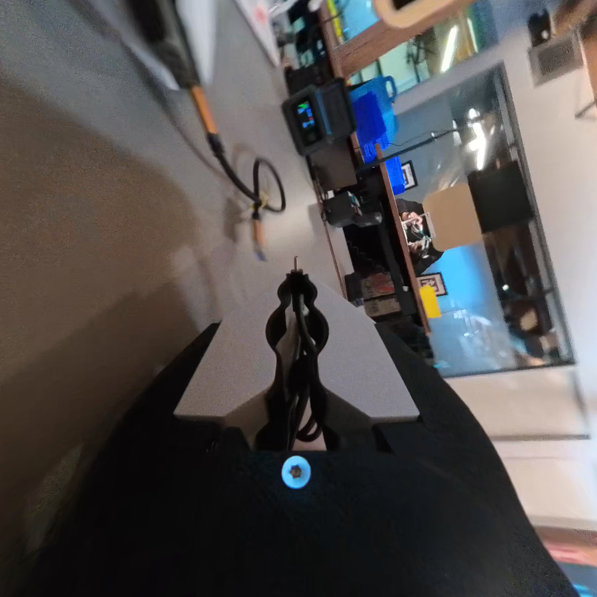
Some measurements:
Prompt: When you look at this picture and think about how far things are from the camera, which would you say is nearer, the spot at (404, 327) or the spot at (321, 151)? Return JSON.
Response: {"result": "spot at (321, 151)"}

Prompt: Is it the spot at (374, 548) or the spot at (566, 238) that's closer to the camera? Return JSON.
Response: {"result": "spot at (374, 548)"}

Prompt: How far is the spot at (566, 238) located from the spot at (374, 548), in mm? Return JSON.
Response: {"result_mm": 4279}

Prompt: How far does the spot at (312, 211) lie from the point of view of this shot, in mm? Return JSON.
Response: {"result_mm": 387}

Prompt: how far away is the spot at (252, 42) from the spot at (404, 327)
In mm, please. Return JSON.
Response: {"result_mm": 3933}

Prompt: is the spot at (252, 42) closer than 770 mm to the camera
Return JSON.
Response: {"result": true}

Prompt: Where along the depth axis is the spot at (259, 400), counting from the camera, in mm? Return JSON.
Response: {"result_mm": 68}

